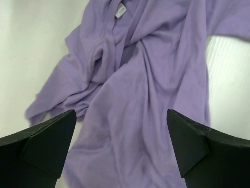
How long is a straight line from the fingertips to the t-shirt located at (148, 78)?
A) 124 millimetres
B) 65 millimetres
A

